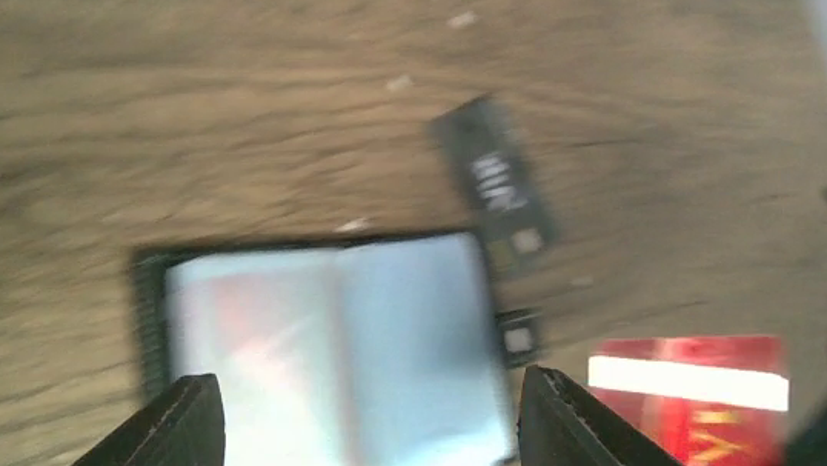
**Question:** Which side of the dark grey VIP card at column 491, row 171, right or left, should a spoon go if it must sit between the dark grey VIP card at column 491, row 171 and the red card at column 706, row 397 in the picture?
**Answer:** Right.

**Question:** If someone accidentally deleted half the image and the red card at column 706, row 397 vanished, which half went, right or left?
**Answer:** Right.

